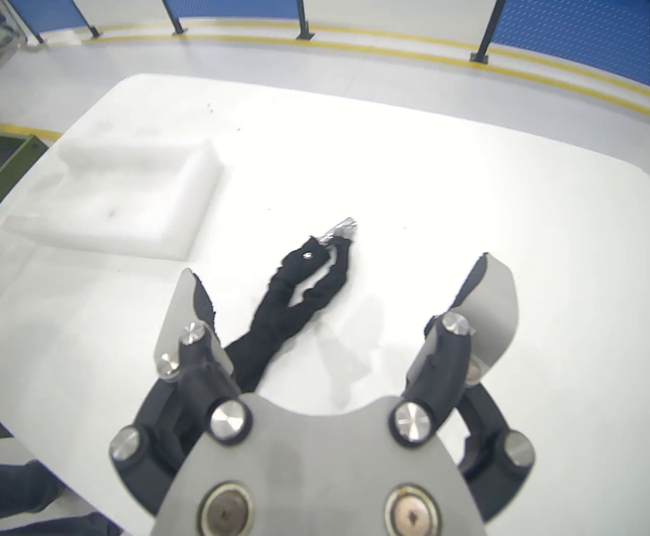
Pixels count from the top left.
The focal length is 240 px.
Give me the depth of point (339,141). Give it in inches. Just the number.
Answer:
14.1
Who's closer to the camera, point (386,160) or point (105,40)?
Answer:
point (386,160)
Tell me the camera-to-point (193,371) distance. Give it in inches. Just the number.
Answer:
2.7
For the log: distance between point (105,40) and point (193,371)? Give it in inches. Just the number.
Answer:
178.0
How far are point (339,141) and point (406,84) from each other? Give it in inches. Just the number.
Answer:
69.5
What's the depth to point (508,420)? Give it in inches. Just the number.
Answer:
7.9
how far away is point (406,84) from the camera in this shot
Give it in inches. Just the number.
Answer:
65.5
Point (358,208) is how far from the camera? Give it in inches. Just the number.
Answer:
12.0
